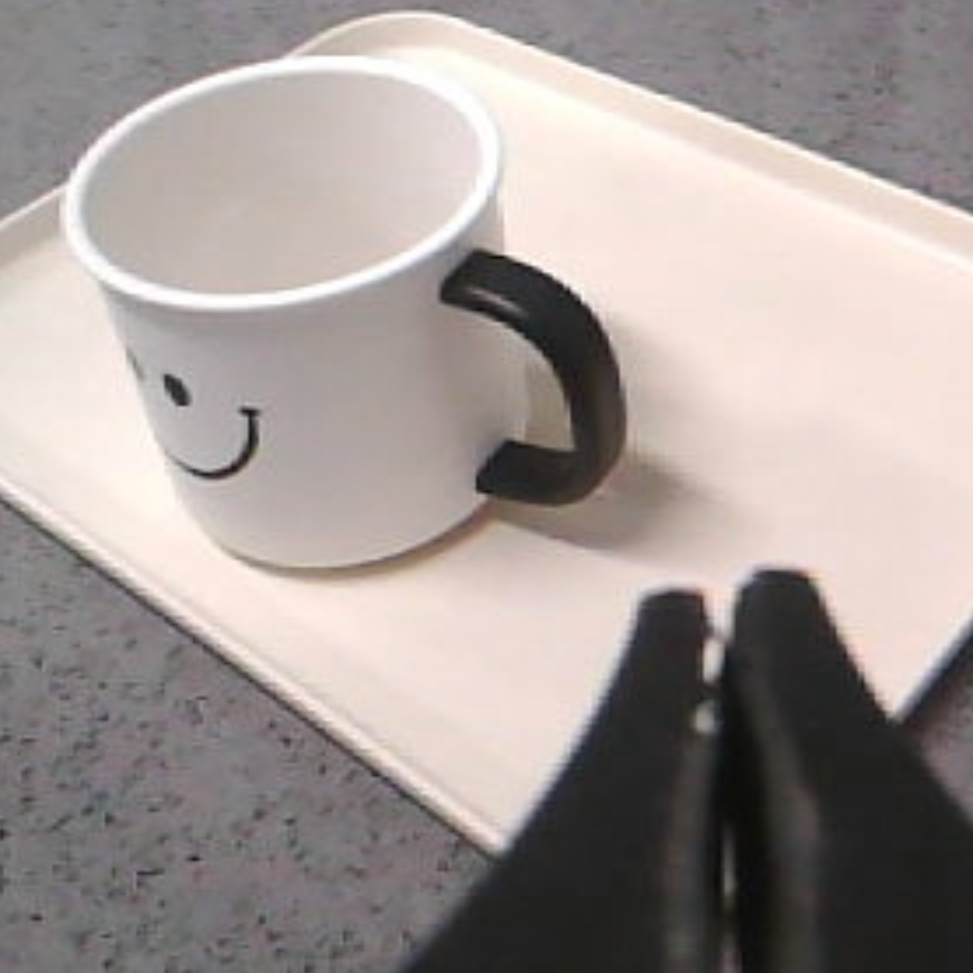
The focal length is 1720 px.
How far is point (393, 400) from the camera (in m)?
0.367
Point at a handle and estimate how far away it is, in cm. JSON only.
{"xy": [502, 288], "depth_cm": 36.1}
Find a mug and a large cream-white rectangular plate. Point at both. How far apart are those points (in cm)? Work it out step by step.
Mug: pixel (285, 225), depth: about 42.5 cm
Large cream-white rectangular plate: pixel (876, 383), depth: about 44.2 cm
Offset in the image plane: about 15.3 cm
Depth offset = 44.2 - 42.5 = 1.7 cm
Distance = sqrt(offset in the image plane^2 + depth offset^2) = sqrt(15.3^2 + 1.7^2) = 15.4 cm
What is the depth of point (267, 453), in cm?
36.9
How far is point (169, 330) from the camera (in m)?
0.349
